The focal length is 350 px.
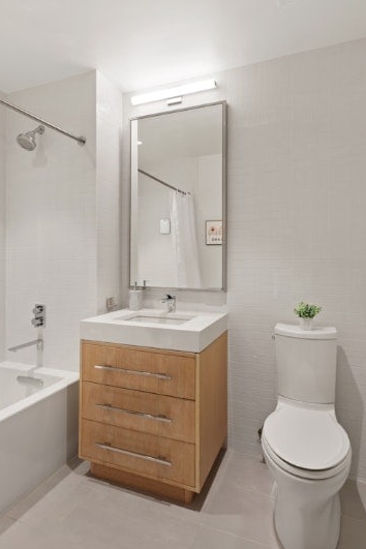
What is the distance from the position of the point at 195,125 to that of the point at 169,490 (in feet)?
6.97

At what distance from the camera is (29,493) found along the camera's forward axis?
6.17 feet

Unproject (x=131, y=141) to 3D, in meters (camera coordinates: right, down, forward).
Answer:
(-0.37, -0.97, 2.45)

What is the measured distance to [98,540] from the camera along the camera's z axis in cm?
160

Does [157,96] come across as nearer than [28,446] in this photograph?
No

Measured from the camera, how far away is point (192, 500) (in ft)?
6.12

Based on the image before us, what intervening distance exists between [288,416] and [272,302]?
0.63 metres

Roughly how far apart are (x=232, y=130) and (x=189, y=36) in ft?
1.96

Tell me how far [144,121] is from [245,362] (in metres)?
1.77

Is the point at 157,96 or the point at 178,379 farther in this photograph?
the point at 157,96

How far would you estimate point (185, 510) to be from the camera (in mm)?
1800

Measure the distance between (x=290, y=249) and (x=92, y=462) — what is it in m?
1.64

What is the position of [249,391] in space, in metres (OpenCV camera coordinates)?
(0.41, 0.71, 2.24)

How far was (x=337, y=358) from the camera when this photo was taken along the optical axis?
2041mm

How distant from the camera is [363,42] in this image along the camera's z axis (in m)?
1.87

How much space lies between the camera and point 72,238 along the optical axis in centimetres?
233

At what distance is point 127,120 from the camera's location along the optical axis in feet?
8.15

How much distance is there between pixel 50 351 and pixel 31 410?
2.03 feet

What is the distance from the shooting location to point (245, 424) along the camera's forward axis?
89.4 inches

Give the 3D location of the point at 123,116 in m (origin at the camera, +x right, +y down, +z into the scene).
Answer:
(-0.44, -1.18, 2.50)

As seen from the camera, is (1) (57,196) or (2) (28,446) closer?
(2) (28,446)
